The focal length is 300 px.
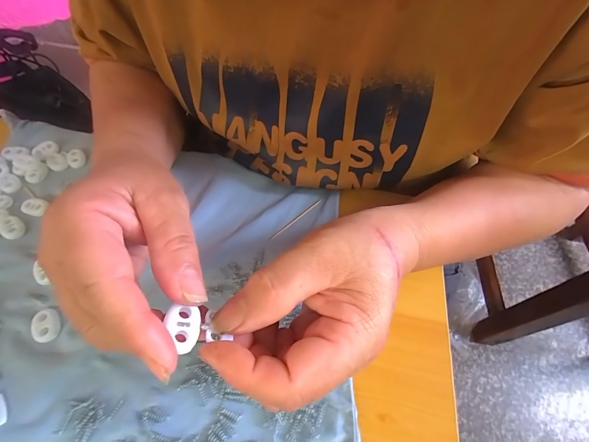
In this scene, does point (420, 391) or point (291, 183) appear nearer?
point (420, 391)

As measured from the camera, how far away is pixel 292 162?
25.4cm

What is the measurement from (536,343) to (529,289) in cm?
14.9

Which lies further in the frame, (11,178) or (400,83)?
(11,178)

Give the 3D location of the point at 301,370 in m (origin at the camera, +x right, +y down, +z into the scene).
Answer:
(0.003, 0.057, 0.114)

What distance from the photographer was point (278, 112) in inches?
9.16

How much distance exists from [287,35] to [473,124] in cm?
14.2

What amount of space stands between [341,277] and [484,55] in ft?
0.51

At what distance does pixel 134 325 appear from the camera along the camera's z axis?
11.2 cm

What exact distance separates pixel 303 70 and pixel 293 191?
10.5 centimetres

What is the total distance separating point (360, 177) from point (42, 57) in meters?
0.69

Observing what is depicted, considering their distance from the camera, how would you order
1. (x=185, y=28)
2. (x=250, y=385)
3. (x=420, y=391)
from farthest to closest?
(x=185, y=28) → (x=420, y=391) → (x=250, y=385)

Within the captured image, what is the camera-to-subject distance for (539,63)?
16.6cm

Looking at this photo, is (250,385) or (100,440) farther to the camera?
(100,440)

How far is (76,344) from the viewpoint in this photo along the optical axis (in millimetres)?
193

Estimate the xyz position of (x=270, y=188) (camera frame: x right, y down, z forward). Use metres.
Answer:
(-0.022, -0.031, 0.281)

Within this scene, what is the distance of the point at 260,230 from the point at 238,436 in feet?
0.46

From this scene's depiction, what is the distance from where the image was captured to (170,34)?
22.2 centimetres

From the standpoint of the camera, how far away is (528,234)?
0.23 metres

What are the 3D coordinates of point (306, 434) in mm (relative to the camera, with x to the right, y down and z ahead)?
(7, 125, 174)

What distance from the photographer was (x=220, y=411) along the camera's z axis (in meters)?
0.18

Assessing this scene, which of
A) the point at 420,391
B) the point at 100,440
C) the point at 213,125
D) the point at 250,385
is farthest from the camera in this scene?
the point at 213,125

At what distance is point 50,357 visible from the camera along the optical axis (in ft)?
0.62
